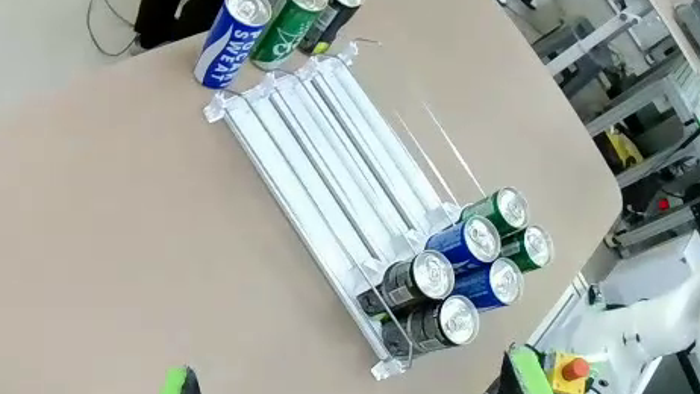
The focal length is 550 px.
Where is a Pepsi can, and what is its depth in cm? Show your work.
Location: (494, 285)
Opposite edges: (482, 268), (497, 306)
Size in the image = √((497 − 482)² + (306 − 268)²) = 41 px
True size ≈ 4.4 cm
Distance = focal length × true size ÷ size in the image = 550 × 4.4 ÷ 41 = 59.0 cm
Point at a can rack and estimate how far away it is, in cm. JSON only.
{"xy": [356, 196], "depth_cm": 68.3}
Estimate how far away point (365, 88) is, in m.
0.759
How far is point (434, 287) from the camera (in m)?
0.540
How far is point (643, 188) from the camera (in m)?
2.324
